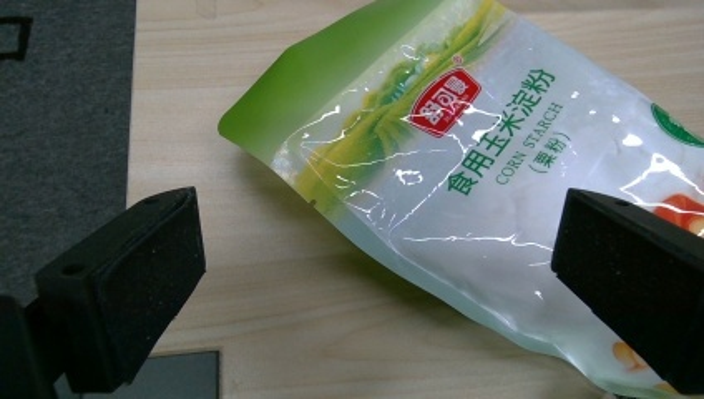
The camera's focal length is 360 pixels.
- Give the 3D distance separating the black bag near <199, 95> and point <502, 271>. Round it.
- This image doesn't seem to have a black bag in it.
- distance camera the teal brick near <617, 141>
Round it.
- I can't see the teal brick here.
- Any corn starch bag in view? Return a boolean.
- True
- distance from camera to point <550, 55>? Round it.
- Approximately 16 cm.
- camera to point <417, 353> distance pls
Round it.
- Approximately 15 cm.
